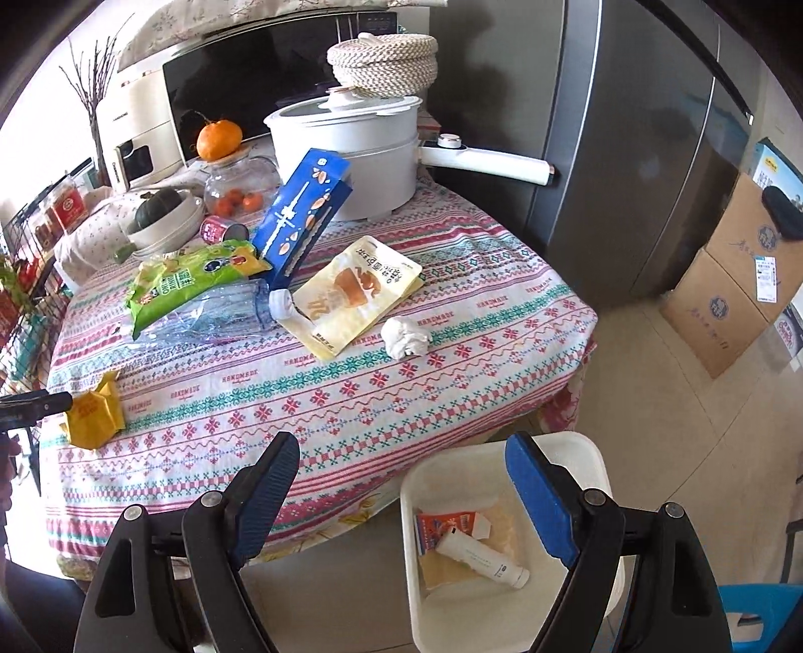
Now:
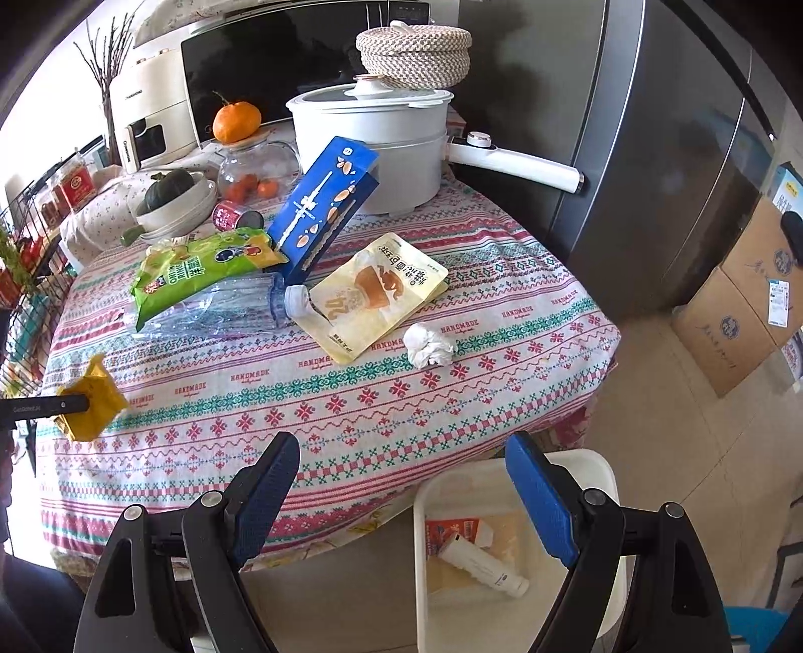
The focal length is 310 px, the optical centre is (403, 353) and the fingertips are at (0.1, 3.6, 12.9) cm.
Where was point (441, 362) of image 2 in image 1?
[417, 352]
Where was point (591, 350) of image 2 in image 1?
[566, 333]
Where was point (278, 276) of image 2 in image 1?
[262, 281]
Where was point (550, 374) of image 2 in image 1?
[525, 358]
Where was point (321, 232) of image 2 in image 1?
[301, 239]
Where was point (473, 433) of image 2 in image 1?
[451, 417]
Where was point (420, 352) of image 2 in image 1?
[396, 344]
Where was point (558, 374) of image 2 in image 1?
[533, 358]
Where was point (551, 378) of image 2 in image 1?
[526, 362]
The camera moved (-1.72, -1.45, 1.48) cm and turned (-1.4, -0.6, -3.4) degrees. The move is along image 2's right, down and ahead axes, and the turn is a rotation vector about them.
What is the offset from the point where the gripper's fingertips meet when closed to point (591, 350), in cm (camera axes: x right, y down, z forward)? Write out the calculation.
In image 1: (566, 333)
Lens distortion: too large to triangulate
Depth by eye: about 27.7 cm
Right of the camera: about 19.4 cm
Down from the camera: about -0.3 cm
From the fingertips = (right, down, depth) - fingertips = (19.4, -0.3, 27.7) - (0.1, 3.6, 12.9) = (19.3, -3.9, 14.8) cm
If I closed now, would that point be between the fingertips? no
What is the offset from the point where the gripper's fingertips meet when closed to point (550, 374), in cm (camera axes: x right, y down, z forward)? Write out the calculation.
In image 1: (525, 358)
Lens distortion: too large to triangulate
Depth by eye: about 26.4 cm
Right of the camera: about 13.7 cm
Down from the camera: about 1.9 cm
From the fingertips = (right, down, depth) - fingertips = (13.7, 1.9, 26.4) - (0.1, 3.6, 12.9) = (13.6, -1.7, 13.5) cm
If I closed now, would that point be between the fingertips? no
